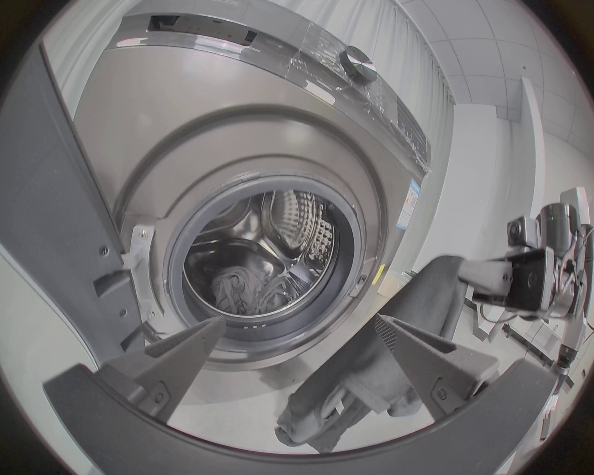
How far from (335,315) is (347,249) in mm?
164

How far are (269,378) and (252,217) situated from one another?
452 mm

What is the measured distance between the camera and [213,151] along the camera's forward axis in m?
0.14

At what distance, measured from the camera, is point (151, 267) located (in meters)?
0.14

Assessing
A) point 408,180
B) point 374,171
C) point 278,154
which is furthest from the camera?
point 408,180

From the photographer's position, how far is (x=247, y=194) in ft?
0.54

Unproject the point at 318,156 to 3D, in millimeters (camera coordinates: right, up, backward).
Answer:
(27, 102, -191)

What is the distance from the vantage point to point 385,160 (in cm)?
23.3

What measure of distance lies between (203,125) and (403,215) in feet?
1.28

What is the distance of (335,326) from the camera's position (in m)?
0.36

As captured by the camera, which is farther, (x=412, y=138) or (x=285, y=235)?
(x=285, y=235)

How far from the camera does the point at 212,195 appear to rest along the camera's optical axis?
0.15 m

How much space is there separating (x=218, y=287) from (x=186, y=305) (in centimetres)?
18.8

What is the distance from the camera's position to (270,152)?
6.48 inches

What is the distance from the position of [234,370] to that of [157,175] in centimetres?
36.5

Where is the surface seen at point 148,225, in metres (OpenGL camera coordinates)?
(-0.156, 0.012, -0.131)

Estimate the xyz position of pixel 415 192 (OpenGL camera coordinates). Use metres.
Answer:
(0.277, 0.103, -0.317)

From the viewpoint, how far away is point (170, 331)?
181 millimetres

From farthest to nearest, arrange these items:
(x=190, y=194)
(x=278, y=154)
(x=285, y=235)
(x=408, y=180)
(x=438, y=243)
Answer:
(x=438, y=243) → (x=285, y=235) → (x=408, y=180) → (x=278, y=154) → (x=190, y=194)

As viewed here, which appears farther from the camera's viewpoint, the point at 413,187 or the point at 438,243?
the point at 438,243

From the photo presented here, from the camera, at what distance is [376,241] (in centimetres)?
31.4

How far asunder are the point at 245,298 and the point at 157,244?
0.26 m
